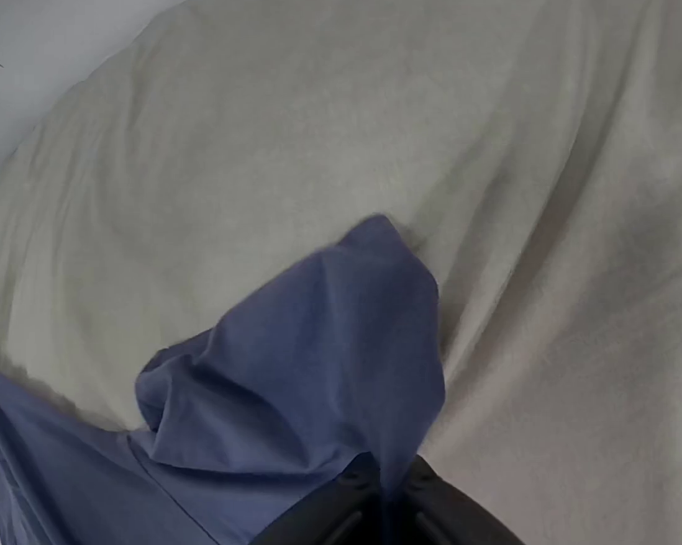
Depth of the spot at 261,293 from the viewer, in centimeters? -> Roughly 17.2 cm.
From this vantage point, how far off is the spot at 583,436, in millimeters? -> Roughly 99 mm.
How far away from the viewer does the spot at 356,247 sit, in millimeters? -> Roughly 159 mm.
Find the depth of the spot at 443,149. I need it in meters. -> Roughly 0.164 m.
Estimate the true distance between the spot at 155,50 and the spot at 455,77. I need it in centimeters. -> Roughly 50.7 cm.
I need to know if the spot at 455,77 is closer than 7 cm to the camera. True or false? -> False.
